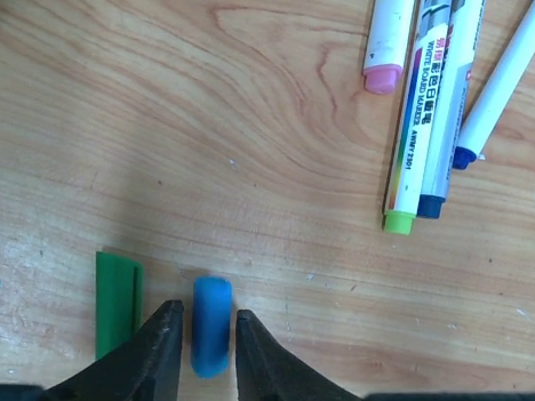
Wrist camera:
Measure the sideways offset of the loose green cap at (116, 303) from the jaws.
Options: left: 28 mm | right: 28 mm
left: 28 mm
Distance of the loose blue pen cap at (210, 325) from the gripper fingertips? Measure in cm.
0.7 cm.
